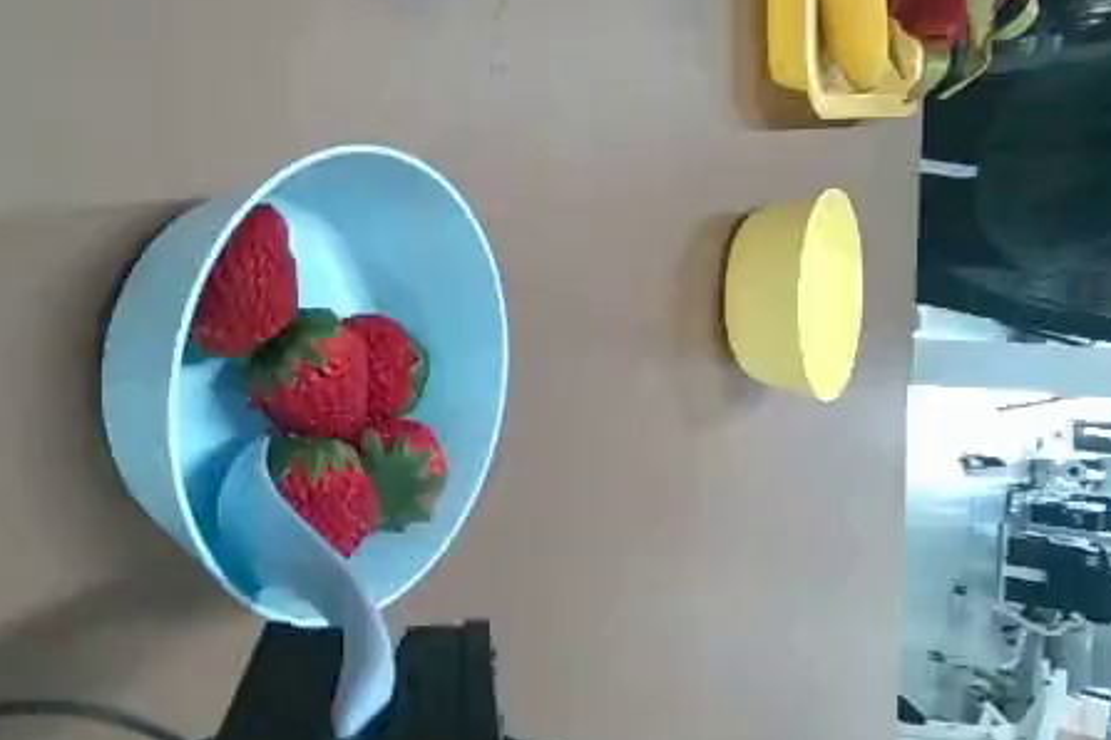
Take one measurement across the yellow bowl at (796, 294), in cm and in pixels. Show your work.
True span ≈ 10.1 cm
Edges: (792, 202), (792, 391)
Apparent span = 391 − 202 = 189 px
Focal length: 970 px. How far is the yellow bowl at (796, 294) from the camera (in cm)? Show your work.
Depth = focal length × true span / apparent span = 970 × 10.1 / 189 = 51.8 cm
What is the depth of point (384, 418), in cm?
27.0
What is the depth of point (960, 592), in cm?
520.2
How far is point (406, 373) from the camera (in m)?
0.270
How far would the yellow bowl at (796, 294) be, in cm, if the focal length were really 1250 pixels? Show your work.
Depth = focal length × true span / apparent span = 1250 × 10.1 / 189 = 66.8 cm
